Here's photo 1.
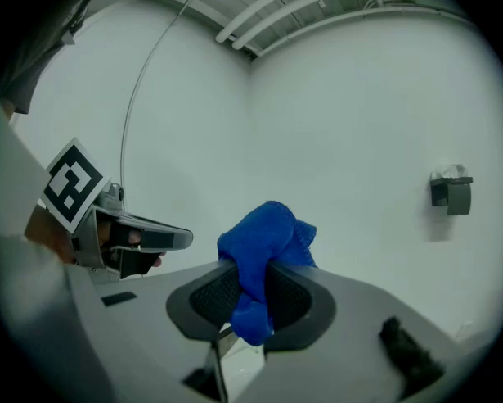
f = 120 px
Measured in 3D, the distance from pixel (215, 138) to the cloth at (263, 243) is 0.79 metres.
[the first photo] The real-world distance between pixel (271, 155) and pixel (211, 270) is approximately 0.75 metres.
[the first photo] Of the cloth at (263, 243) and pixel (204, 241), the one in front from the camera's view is the cloth at (263, 243).
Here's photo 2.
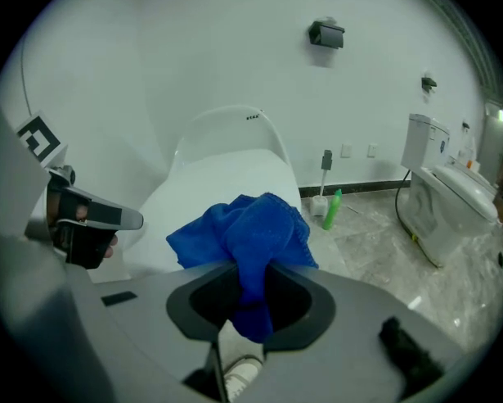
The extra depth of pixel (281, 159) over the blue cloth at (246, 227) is 0.23 metres.
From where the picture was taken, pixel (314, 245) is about 0.58 metres away.
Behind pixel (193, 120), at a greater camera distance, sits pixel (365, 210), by 0.29 metres.
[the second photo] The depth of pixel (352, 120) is 0.56 metres.
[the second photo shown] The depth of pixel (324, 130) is 0.62 metres.
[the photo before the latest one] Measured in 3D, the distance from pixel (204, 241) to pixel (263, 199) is 0.44 metres.
